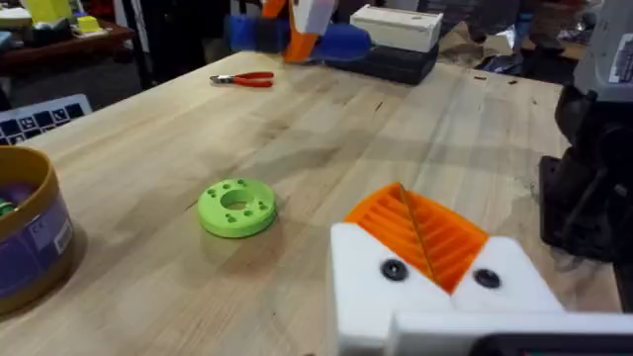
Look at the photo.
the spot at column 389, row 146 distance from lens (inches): 22.2
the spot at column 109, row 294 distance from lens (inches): 12.9
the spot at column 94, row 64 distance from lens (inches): 135.7
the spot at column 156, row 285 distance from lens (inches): 13.3
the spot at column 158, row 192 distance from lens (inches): 17.7
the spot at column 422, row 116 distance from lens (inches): 25.9
